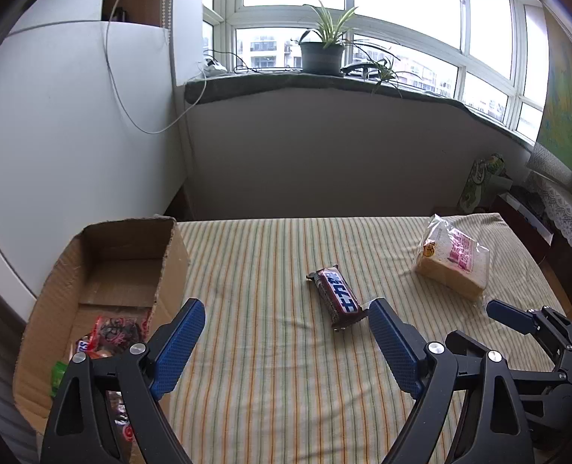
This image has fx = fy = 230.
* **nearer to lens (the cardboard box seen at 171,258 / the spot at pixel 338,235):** the cardboard box seen at 171,258
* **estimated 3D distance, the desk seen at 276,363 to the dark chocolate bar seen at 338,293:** 8.9 centimetres
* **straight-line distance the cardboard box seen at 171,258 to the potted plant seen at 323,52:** 68.8 centimetres
